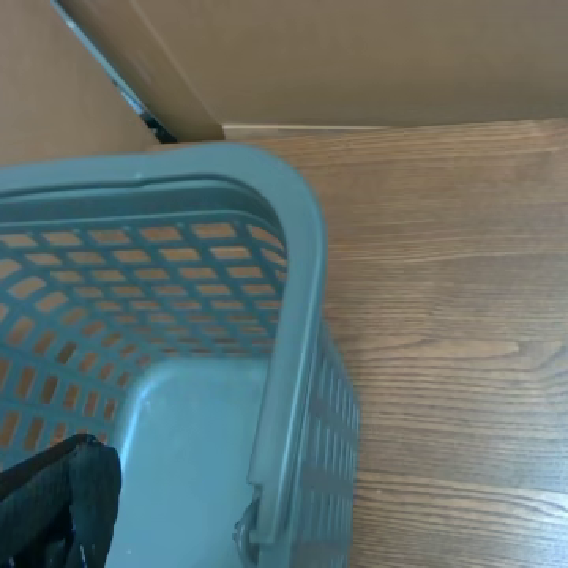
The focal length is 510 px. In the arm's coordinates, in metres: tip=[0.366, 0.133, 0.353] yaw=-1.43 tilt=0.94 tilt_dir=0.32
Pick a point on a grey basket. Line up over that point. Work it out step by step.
Grey basket: at (74, 306)
Spot straight below the gripper: (453, 526)
Offset right in the picture ≈ -0.270 m
Offset up in the picture ≈ 0.148 m
Picture right, in the arm's axes = (cos(yaw), sin(yaw)) = (cos(-1.43), sin(-1.43)) = (0.140, -0.990)
Picture up, in the arm's axes = (-sin(yaw), cos(yaw)) = (0.990, 0.140)
Move = offset right * picture right + offset up * picture up = -0.270 * (0.140, -0.990) + 0.148 * (0.990, 0.140) = (0.109, 0.288) m
Goal = tip + move = (0.366, 0.133) + (0.109, 0.288) = (0.475, 0.421) m
Distance to move = sqrt(0.109^2 + 0.288^2) = 0.308 m
Already lined up (within 0.02 m)? 0.308 >= 0.02, so no
